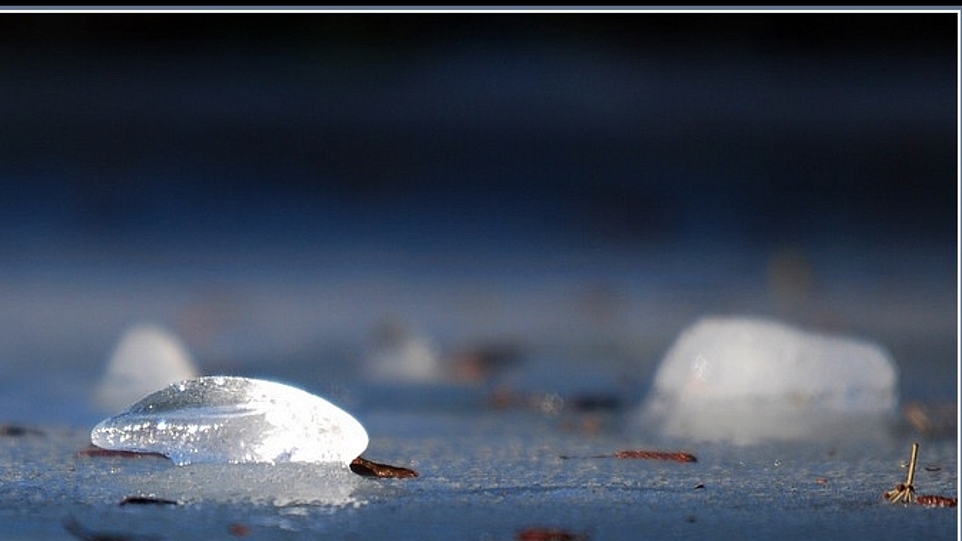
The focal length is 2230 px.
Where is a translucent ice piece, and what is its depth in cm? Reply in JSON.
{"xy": [234, 425], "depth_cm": 41.1}
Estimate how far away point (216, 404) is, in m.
0.414
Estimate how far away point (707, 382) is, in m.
0.510
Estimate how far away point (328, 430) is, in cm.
41.1
